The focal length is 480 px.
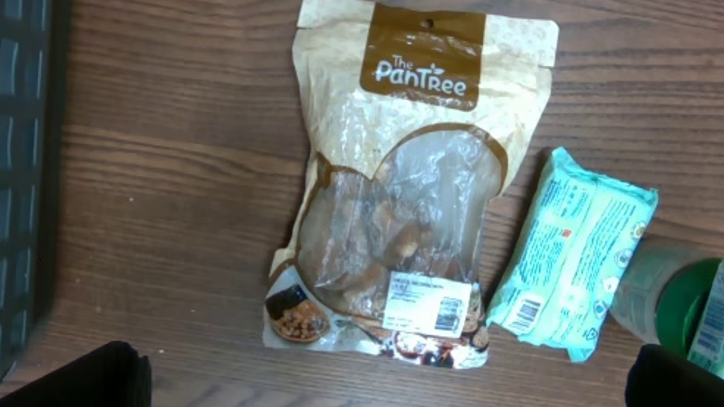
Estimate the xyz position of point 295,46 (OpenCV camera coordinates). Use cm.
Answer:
(-3.9, -9.4, 28.5)

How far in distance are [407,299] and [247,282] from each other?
110 millimetres

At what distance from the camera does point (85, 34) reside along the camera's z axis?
29.9 centimetres

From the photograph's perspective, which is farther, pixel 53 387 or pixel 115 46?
pixel 115 46

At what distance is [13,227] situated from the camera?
0.249 m

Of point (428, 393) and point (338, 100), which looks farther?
point (428, 393)

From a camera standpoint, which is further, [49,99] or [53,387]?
[49,99]

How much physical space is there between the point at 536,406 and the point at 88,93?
36.7cm

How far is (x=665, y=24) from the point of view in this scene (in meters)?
0.302

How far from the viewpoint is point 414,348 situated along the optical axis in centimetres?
30.4

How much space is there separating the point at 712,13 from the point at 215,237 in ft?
1.168

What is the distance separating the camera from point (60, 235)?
315 mm

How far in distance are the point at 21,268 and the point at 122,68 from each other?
13.1 cm

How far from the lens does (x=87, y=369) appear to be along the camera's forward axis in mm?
81

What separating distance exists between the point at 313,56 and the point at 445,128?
0.088 meters

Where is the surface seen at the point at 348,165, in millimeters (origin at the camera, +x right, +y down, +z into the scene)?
(-7, -22, 277)

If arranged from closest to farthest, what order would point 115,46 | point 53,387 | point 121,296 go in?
point 53,387 < point 115,46 < point 121,296

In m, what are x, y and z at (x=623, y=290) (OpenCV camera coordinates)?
(0.165, 0.055, 0.296)

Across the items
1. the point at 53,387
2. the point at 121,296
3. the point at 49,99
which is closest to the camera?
the point at 53,387

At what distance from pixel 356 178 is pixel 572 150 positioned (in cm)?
14.7

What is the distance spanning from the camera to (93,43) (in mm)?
300

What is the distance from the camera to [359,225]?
0.283 metres

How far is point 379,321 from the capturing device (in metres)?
0.293
